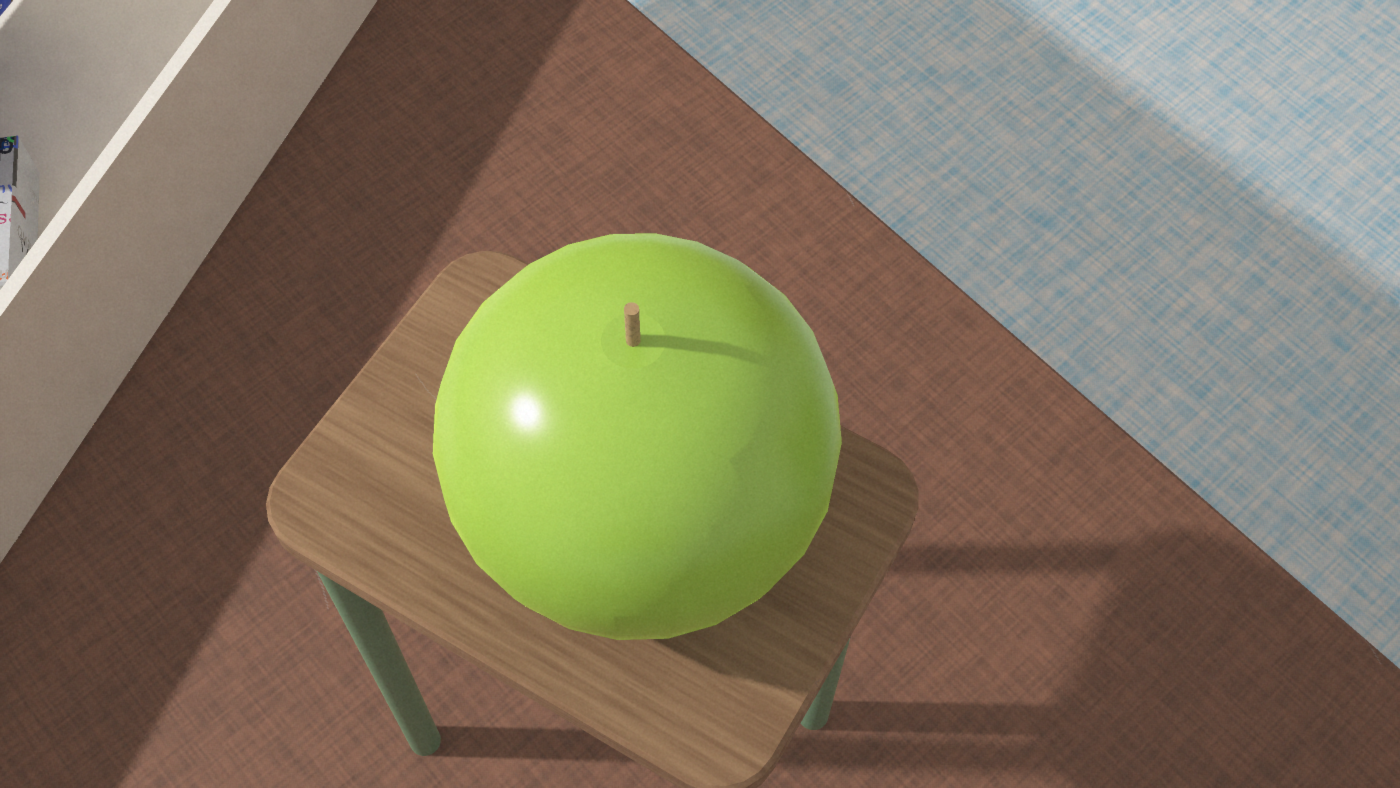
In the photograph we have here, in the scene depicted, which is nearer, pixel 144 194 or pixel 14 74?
pixel 144 194

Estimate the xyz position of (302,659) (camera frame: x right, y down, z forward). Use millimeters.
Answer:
(-123, 82, 483)

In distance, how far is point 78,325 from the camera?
1.615 feet

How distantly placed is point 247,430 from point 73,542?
65mm

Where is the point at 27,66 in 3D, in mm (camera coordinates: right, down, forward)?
(-254, -124, 590)

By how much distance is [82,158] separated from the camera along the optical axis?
0.57 metres

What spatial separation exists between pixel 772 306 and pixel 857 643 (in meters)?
0.23

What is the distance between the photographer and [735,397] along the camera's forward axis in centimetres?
26.4

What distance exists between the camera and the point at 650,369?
26.2 centimetres

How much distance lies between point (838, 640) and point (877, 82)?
139.0 centimetres

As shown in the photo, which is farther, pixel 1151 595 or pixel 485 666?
pixel 1151 595

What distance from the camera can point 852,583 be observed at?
1.048 ft

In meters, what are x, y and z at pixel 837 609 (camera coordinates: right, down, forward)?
(0.028, 0.044, 0.317)

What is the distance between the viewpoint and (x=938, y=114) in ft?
5.32

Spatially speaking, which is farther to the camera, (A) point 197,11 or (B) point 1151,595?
(A) point 197,11

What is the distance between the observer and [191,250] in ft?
1.78

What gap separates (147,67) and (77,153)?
0.04m

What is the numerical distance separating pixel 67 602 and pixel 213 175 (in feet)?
0.50

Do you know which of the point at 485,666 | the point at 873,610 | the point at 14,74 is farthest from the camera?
the point at 14,74

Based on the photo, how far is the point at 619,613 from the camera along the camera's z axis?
0.27 metres

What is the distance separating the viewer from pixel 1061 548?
50.4 centimetres

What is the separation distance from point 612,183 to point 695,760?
1.016ft

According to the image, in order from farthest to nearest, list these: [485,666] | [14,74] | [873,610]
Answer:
[14,74] > [873,610] > [485,666]
